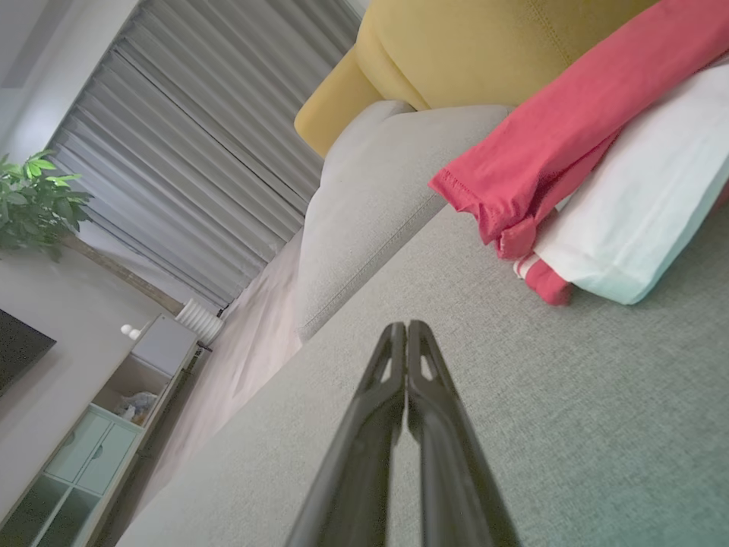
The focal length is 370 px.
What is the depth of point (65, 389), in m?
2.264
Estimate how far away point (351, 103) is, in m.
2.545
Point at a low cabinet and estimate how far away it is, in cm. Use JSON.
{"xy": [107, 434], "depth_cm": 197.9}
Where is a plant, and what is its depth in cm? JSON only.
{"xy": [23, 204], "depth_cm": 247.9}
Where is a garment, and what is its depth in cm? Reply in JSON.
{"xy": [645, 151], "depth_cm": 16.4}
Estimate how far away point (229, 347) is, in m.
2.657
